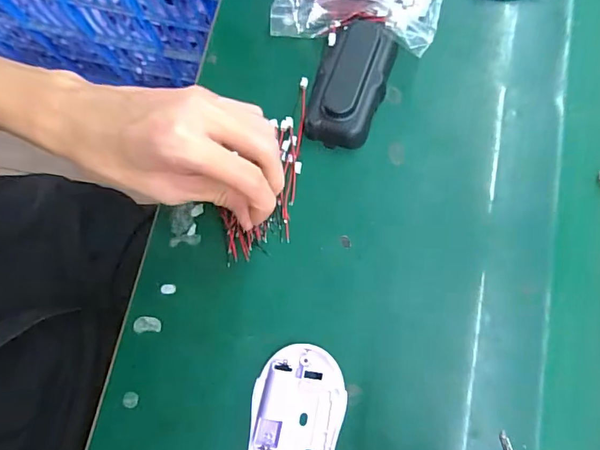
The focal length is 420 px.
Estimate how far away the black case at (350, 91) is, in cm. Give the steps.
Edge pixels: (370, 20), (331, 148)
Actual size ~ 10.5 cm
Size in the image = sqrt((370 - 331)**2 + (148 - 20)**2) = 134 px
Distance from the camera = focal length * actual size / size in the image = 420 * 10.5 / 134 = 32.9 cm
